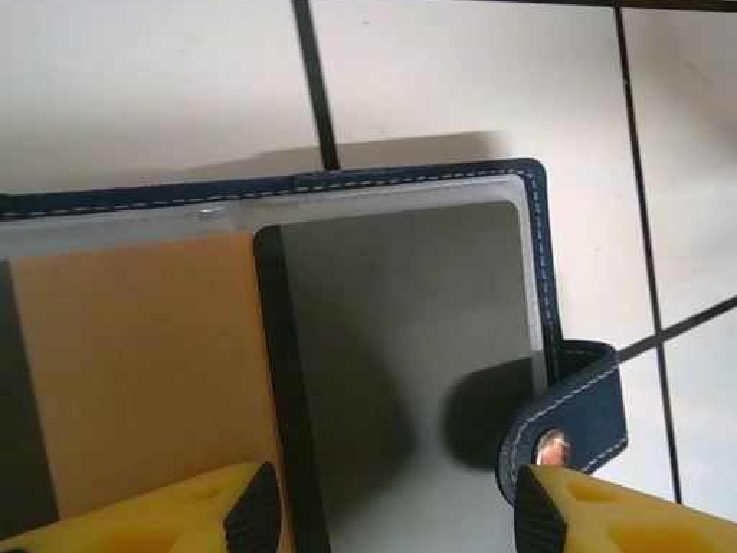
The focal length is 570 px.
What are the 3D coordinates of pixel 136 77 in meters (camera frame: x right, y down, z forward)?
(-0.039, -0.033, 0.097)

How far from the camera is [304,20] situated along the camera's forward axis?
0.112 m

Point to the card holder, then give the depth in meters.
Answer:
[543, 265], 0.121 meters

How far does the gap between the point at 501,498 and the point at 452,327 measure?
1.52 inches

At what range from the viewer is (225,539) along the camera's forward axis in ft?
0.229

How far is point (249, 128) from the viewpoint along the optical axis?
4.19 inches

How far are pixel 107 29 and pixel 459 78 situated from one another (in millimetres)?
74

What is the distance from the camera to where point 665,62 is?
0.172 meters

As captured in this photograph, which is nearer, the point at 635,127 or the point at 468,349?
the point at 468,349

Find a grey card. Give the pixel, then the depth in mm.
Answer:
(406,352), 105 mm

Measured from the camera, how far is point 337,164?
116mm

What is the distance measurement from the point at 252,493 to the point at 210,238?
3.9cm

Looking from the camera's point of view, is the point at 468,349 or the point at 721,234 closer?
the point at 468,349

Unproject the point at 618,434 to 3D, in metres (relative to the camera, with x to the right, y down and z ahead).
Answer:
(0.054, 0.034, 0.120)

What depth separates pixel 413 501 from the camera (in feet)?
0.347

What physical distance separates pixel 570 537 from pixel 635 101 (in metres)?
0.139

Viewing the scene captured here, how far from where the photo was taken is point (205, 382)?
89 millimetres

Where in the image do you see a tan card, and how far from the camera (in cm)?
(133, 366), 8.4 cm

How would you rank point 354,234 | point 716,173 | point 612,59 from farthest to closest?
point 716,173 > point 612,59 > point 354,234

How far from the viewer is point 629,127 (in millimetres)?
163
